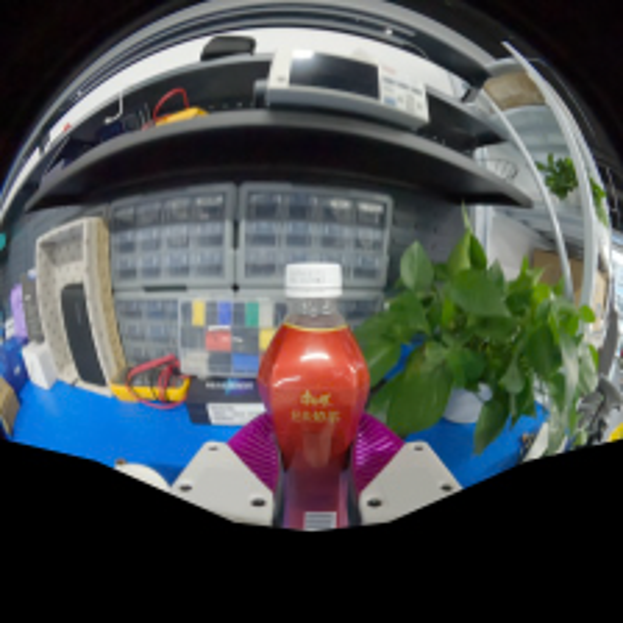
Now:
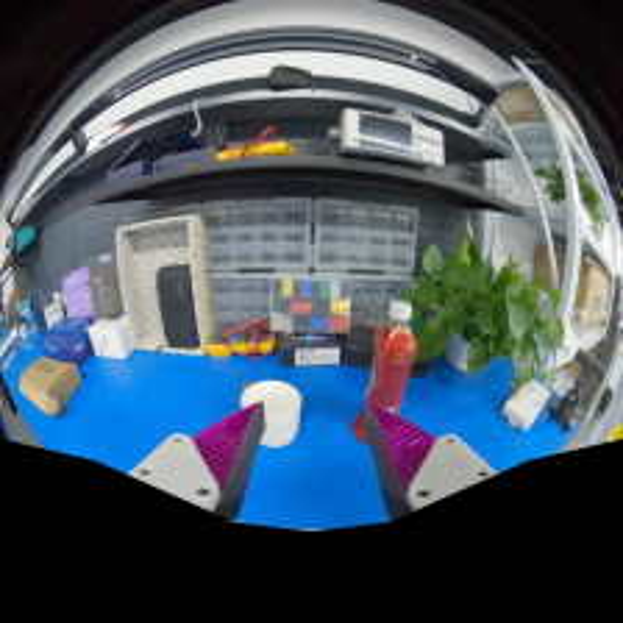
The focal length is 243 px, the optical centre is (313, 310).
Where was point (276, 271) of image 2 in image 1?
[189, 288]
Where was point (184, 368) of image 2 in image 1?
[91, 411]
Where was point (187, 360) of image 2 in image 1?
[97, 399]
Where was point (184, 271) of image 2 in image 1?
[80, 290]
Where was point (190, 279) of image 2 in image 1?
[85, 301]
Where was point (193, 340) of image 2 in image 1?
[99, 376]
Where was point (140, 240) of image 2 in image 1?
[57, 252]
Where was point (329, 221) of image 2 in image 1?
[259, 215]
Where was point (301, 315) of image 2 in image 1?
[219, 353]
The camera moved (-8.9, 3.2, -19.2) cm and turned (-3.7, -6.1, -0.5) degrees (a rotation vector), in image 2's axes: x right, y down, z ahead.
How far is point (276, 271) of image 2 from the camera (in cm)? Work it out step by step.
Match in image 1: (189, 288)
Lens distortion: too large to triangulate
Depth ≈ 61.6 cm
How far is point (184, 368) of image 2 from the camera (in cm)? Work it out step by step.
Match in image 1: (91, 411)
Lens distortion: too large to triangulate
Depth ≈ 52.1 cm
